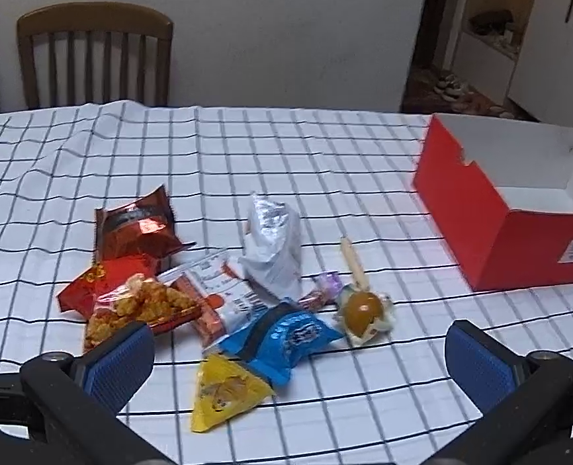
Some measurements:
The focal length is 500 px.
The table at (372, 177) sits 59.4cm from the camera.
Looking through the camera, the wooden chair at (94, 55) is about 111.6cm away.
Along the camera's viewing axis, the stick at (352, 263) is 45.8cm out.
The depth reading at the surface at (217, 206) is 51.6cm.
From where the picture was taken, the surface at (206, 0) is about 113.3cm away.
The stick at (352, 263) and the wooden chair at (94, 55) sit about 97.3cm from each other.
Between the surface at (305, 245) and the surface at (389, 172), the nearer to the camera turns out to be the surface at (305, 245).
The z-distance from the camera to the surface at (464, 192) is 47.0cm.
